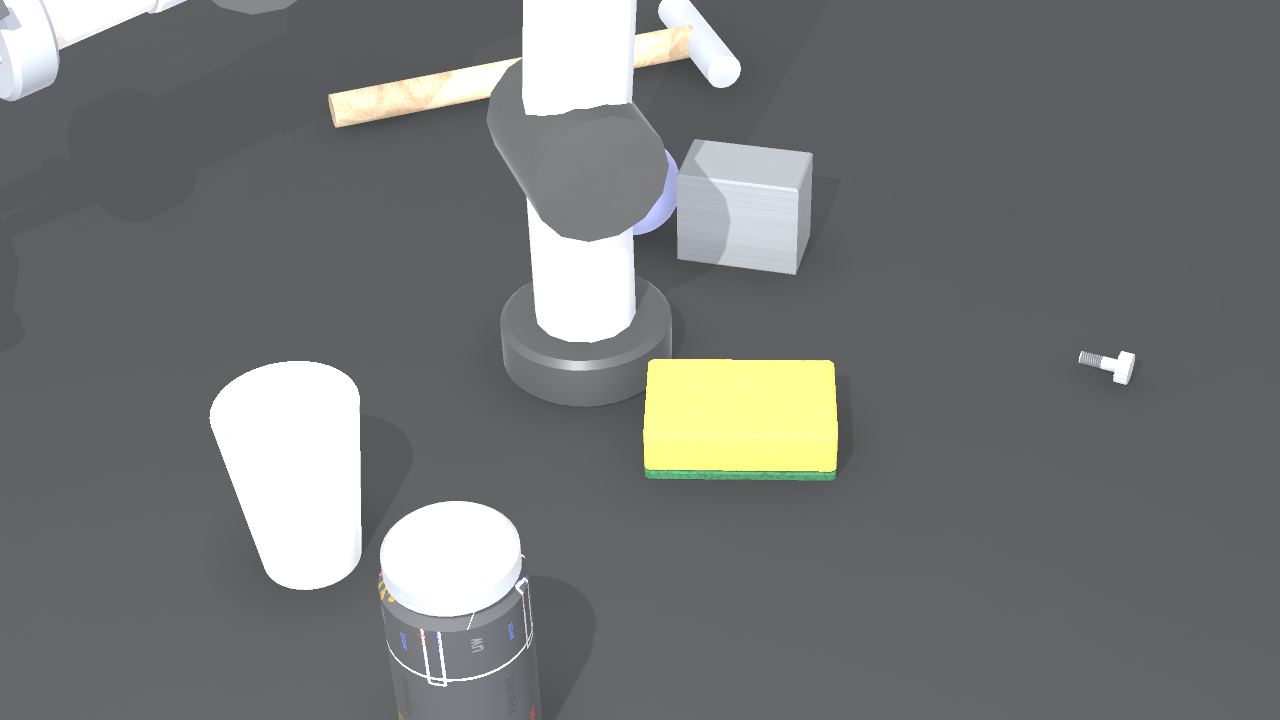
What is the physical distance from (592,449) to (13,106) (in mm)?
609

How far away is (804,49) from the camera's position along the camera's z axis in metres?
1.464

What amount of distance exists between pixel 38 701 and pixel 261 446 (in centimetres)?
17.3

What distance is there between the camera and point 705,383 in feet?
3.572

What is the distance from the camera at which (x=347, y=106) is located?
137.4cm

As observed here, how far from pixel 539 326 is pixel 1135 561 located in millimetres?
372

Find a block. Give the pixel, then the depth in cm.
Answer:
(744,206), 120.4 cm

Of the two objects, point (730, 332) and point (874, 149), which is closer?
point (730, 332)

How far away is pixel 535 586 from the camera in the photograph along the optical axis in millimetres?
1010

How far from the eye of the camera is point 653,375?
1.096m

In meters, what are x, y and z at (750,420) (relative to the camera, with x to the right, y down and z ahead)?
(0.062, 0.034, 1.062)

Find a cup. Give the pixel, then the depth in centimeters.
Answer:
[299,484], 95.5 centimeters

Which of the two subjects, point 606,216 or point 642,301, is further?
point 642,301

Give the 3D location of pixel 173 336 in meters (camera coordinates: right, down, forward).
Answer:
(-0.297, -0.015, 1.194)

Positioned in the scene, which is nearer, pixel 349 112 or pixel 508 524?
pixel 508 524

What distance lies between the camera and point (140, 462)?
1.099 m

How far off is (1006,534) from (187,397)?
1.627 ft

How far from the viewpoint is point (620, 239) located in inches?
42.87

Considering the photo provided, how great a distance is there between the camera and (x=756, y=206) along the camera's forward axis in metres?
1.202
